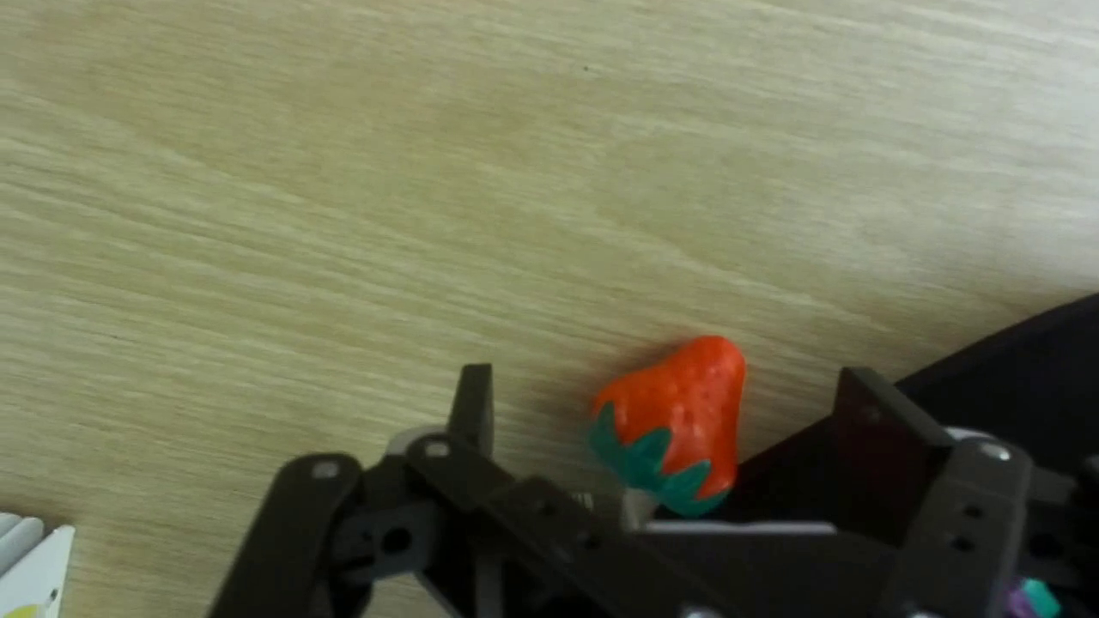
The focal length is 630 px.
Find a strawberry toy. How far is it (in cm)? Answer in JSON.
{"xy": [665, 410], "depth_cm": 16.4}
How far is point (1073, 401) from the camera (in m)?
0.200
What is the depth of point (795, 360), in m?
0.199
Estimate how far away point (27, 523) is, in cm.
20.1
